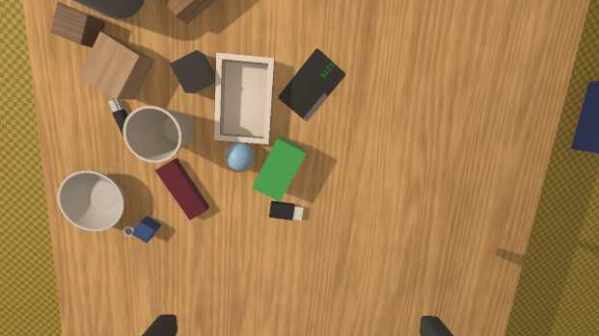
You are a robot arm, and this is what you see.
<question>What distance separates the cup at pixel <157, 133> from the camera?
A: 65.8cm
B: 41.0cm</question>
<answer>B</answer>
<question>So how far away from us is the surface at <25, 36> in this picture?
A: 103.5cm
B: 215.1cm
C: 447.4cm
D: 930.2cm</question>
<answer>A</answer>
<question>For this image, determine the depth of the tray at pixel <243, 98>.
A: 82.8cm
B: 42.1cm</question>
<answer>B</answer>
<question>Please tell me the depth of the plug at pixel <285, 211> as seen from the camera.
A: 84.3cm
B: 44.8cm</question>
<answer>B</answer>
<question>distance from camera to the cube at pixel <194, 72>?
A: 18.8cm
B: 37.8cm</question>
<answer>B</answer>
